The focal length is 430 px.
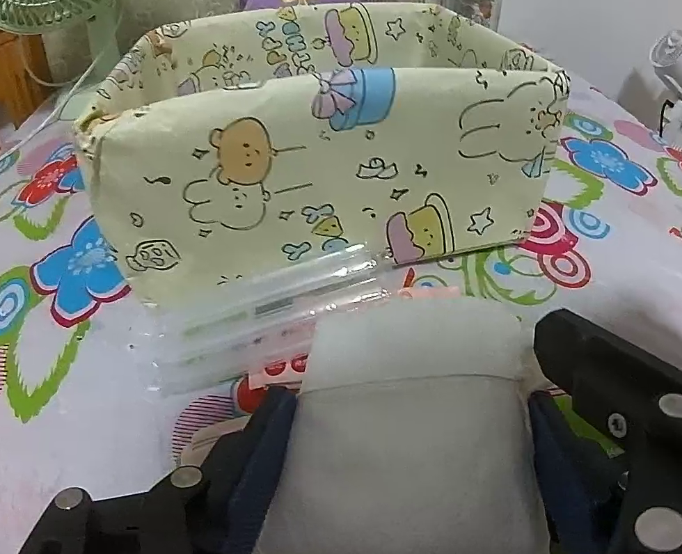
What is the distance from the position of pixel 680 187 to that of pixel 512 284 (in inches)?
8.61

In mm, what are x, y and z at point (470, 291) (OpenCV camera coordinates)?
(60, 7, 193)

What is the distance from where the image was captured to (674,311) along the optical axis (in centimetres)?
17.6

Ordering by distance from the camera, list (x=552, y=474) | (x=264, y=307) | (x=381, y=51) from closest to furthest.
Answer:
1. (x=552, y=474)
2. (x=264, y=307)
3. (x=381, y=51)

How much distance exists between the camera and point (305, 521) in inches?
3.51

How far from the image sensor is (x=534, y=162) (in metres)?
0.173

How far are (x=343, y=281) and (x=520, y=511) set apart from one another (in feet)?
0.400

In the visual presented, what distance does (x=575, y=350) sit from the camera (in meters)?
0.083

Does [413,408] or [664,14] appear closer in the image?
[413,408]

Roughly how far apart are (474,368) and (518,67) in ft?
0.490

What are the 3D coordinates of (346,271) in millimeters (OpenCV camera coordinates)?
(2, -2, 182)

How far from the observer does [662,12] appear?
533mm

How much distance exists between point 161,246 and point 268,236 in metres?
0.043

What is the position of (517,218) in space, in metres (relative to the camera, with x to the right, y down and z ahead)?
(0.085, -0.029, 0.195)

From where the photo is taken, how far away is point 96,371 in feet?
0.555

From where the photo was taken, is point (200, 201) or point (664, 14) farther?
point (664, 14)

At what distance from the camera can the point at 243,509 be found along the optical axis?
0.246ft

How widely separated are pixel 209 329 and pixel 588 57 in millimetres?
779

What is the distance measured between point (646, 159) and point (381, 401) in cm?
34.3

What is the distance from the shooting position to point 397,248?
189 millimetres

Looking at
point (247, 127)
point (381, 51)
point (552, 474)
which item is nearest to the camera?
point (552, 474)

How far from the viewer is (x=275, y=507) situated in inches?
3.69

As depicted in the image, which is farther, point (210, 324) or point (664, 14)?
point (664, 14)
